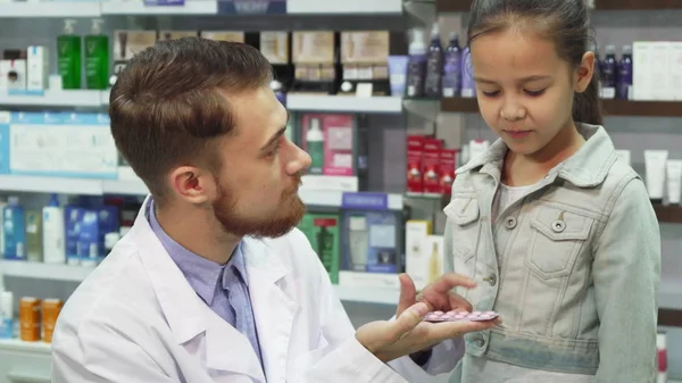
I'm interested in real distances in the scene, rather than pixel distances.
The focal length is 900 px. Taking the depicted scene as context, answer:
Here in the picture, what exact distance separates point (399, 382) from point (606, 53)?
6.38 feet

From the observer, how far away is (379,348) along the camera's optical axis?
1.56 metres

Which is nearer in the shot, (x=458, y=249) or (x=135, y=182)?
(x=458, y=249)

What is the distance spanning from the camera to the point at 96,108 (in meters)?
4.10

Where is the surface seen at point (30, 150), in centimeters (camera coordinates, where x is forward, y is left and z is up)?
(390, 134, 18)

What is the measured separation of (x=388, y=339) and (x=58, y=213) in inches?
108

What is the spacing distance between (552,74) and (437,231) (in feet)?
6.77

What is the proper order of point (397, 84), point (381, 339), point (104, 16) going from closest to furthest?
point (381, 339) → point (397, 84) → point (104, 16)

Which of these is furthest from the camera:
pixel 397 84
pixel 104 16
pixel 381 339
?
pixel 104 16

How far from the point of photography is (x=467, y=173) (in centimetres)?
182

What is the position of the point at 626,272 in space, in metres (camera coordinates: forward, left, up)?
(1.55, -0.49, -0.14)

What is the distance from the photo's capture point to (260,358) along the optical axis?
5.74ft

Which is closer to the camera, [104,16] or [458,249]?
[458,249]

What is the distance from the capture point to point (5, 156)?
3.97 metres

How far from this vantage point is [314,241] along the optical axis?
355cm

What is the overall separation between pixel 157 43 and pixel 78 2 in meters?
2.26

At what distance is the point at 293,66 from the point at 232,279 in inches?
71.0

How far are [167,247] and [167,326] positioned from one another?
18 cm

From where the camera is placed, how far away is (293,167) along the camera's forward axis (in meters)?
1.72

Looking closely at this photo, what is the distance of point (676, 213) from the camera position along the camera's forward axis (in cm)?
308

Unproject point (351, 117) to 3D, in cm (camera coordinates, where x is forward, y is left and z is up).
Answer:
(345, -4, 28)

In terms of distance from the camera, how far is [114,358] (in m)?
1.53
